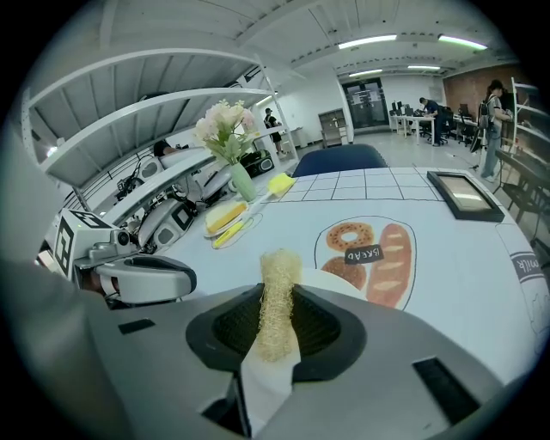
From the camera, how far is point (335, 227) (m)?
0.193 meters, roughly.
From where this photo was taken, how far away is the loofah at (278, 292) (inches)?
The depth is 3.7 inches.
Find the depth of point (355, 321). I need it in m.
I'd estimate 0.047 meters.
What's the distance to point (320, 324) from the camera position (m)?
I'd estimate 0.061 meters.
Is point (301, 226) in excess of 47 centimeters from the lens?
no
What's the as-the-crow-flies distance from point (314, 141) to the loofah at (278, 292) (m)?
Roughly 5.113 meters.
